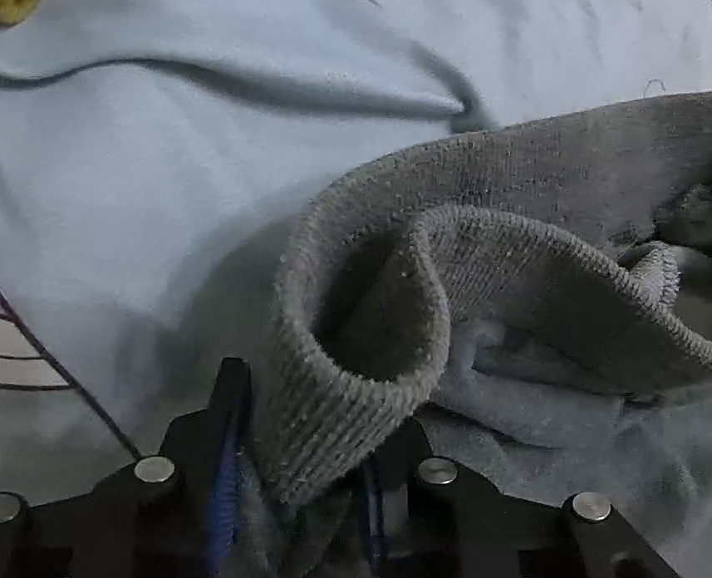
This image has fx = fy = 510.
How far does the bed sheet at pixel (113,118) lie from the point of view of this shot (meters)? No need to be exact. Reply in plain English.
0.12 m.
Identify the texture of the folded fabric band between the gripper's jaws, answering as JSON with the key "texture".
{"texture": "ribbed"}
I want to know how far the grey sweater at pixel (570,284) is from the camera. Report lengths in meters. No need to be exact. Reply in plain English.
It's about 0.11 m away.
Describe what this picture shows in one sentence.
A black gripper is at the ribbed edge of a crumpled grey garment lying on a pale, wrinkled cloth.
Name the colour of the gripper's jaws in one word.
Black
